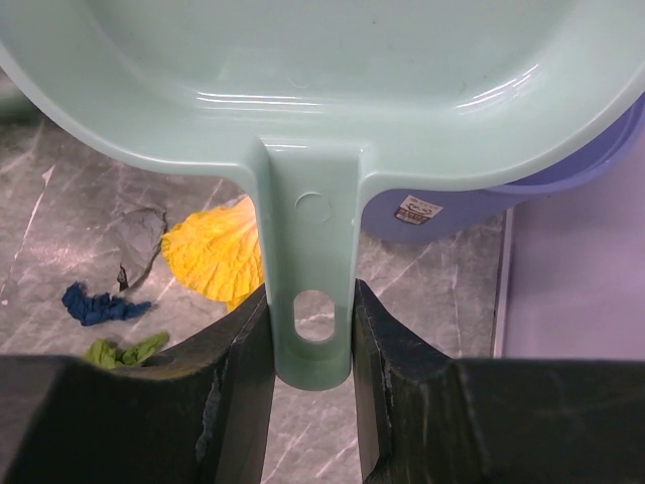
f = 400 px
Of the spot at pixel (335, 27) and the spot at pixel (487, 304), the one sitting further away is the spot at pixel (487, 304).
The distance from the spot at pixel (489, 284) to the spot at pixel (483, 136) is 46.7 cm.
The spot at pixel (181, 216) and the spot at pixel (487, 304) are 41.3 cm apart.
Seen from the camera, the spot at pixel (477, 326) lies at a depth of 51.2 cm.
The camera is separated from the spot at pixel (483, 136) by 10.3 cm.
